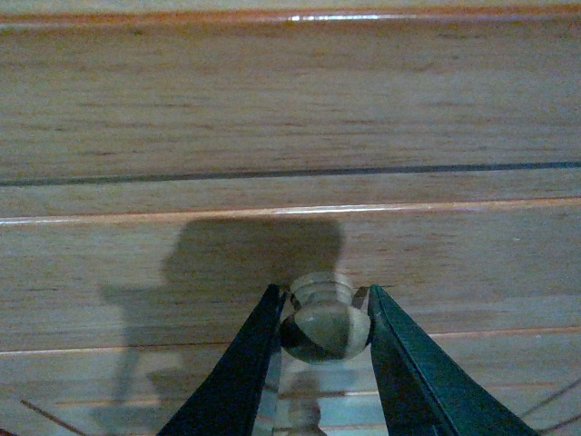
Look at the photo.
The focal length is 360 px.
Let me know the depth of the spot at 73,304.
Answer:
10.6cm
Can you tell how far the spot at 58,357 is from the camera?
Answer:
13.4cm
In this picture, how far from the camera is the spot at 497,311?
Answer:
11.8cm
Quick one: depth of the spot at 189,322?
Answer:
11.6cm
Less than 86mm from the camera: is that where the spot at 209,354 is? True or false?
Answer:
False
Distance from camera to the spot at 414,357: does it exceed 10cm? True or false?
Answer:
False
